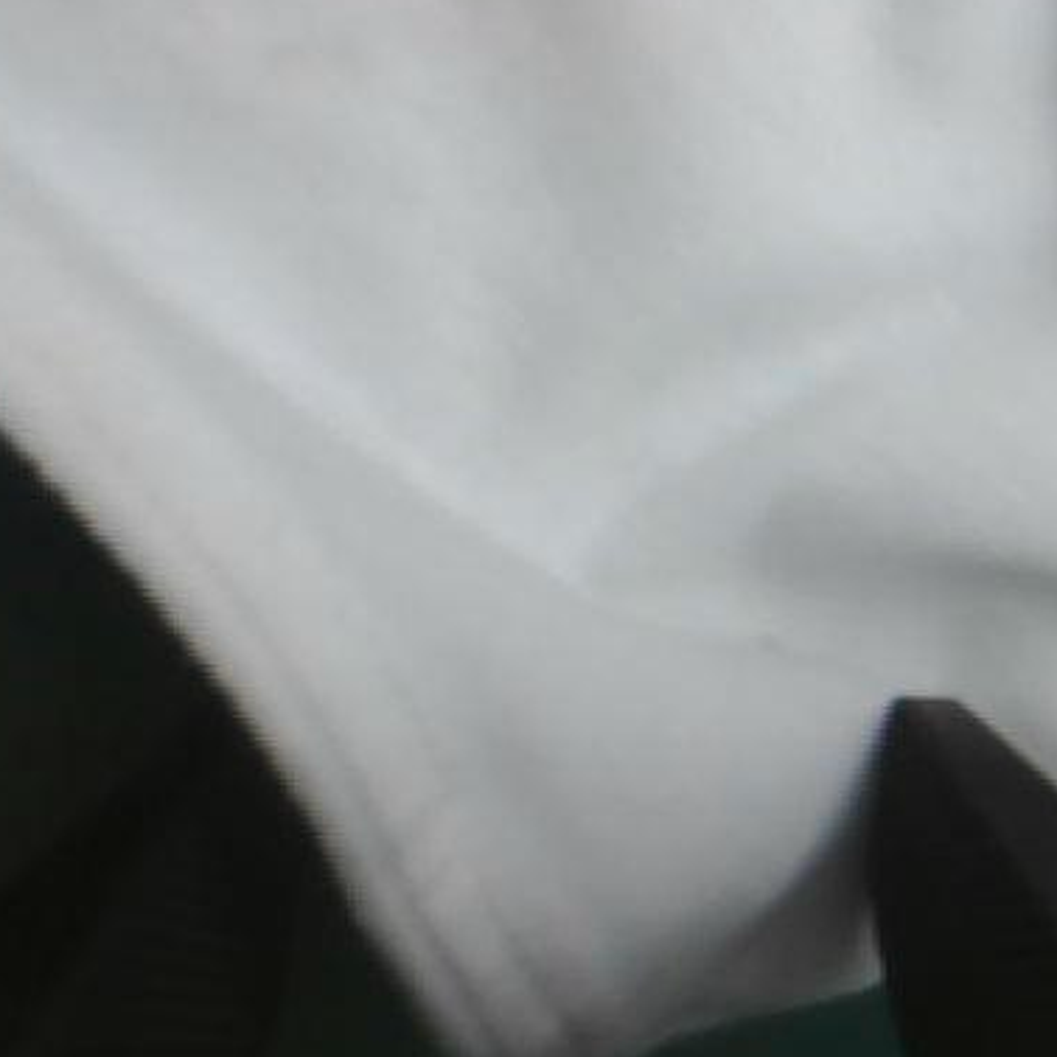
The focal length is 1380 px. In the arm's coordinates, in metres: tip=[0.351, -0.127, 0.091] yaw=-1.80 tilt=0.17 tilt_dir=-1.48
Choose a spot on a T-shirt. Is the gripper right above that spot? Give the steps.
T-shirt: at (626, 304)
Where the gripper would land: (598, 796)
Offset right in the picture ≈ 0.002 m
Offset up in the picture ≈ 0.044 m
Picture right, in the arm's axes = (cos(yaw), sin(yaw)) = (cos(-1.80), sin(-1.80)) = (-0.227, -0.974)
Picture up, in the arm's axes = (-sin(yaw), cos(yaw)) = (0.974, -0.227)
Move = offset right × picture right + offset up × picture up = 0.002 × (-0.227, -0.974) + 0.044 × (0.974, -0.227) = (0.042, -0.012) m
New position = tip + move = (0.351, -0.127) + (0.042, -0.012) = (0.393, -0.139) m
Length of the move = √(0.042² + (-0.012)²) = 0.044 m
Lined up (within 0.02 m)? 0.044 ≥ 0.02, so no
